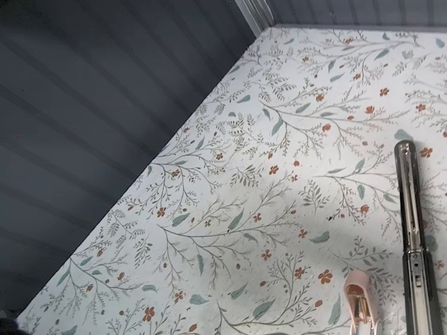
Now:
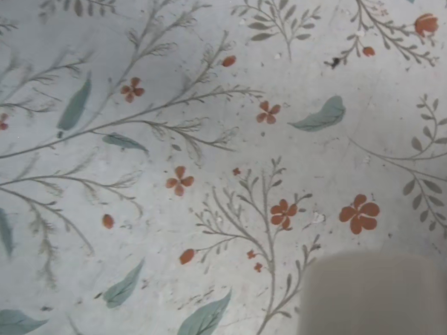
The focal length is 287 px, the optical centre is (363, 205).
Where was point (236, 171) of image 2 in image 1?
[286, 254]
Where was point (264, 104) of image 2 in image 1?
[302, 230]
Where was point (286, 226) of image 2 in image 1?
[299, 277]
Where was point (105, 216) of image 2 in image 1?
[237, 264]
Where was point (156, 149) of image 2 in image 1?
[260, 241]
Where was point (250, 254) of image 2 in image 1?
[284, 286]
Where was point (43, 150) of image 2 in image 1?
[221, 235]
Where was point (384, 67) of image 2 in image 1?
[346, 223]
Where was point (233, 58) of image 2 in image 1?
[295, 210]
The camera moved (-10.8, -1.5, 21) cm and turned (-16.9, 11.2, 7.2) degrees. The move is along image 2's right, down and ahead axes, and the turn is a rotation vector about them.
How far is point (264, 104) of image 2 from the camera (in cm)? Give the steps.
Same point in image 1: (302, 230)
Lens distortion: small, but non-square pixels can throw off triangulation
Depth ≈ 14.6 cm
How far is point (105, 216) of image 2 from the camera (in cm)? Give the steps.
Same point in image 1: (237, 264)
Lens distortion: small
Without the rotation = (237, 264) rotated by (16.9, -11.2, -7.2) degrees = (171, 201)
Shift in x = 171 - 105 = 66 px
Pixels from centre = 171 - 363 = -192 px
Depth = (focal length · move right - pixels from centre · move ahead) / shift = (287 · (-10.8) - (-192) · 21) / 66 = (-3099.6 - (-4032)) / 66 = 932.4 / 66 = 14.1 cm
